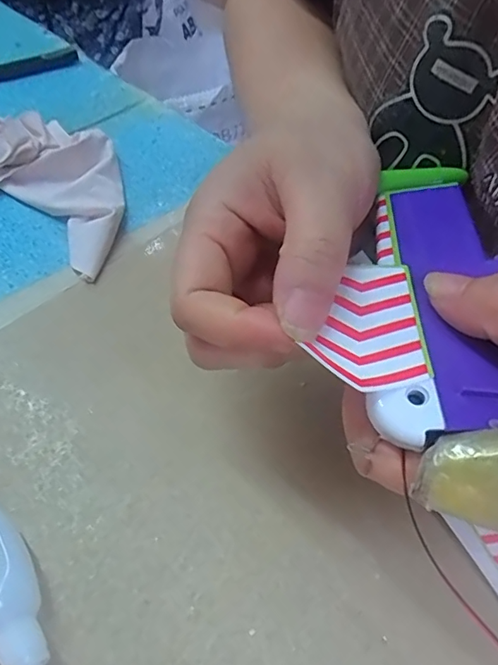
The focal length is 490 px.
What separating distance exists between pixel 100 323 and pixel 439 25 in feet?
0.659

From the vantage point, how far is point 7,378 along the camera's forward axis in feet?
0.796

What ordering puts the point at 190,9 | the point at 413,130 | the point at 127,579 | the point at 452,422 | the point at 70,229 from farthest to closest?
the point at 190,9
the point at 70,229
the point at 413,130
the point at 127,579
the point at 452,422

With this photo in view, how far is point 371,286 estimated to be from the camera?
0.562 feet

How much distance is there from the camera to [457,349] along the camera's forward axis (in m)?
0.159

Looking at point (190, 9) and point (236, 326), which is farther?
point (190, 9)

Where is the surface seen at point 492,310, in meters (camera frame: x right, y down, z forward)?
(0.071, -0.006, 0.148)

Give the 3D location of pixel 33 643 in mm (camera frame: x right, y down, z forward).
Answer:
(-76, 109, 160)

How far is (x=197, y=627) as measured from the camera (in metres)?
0.181

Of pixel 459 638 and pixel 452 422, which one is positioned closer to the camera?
pixel 452 422

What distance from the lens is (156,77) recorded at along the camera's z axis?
742 millimetres

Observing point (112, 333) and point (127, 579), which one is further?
point (112, 333)

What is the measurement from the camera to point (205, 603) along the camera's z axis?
18.6 centimetres

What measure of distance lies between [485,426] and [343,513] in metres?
0.094

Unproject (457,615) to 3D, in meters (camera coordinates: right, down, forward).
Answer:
(0.083, 0.113, 0.193)

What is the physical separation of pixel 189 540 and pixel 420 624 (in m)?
0.097

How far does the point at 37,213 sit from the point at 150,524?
225mm

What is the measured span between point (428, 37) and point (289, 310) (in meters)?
0.119

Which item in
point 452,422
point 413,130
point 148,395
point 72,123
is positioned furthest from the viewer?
point 72,123

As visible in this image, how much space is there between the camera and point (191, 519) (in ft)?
0.673

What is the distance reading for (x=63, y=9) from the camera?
0.645m

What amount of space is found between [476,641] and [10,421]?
0.730 feet

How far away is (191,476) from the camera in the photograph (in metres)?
0.217
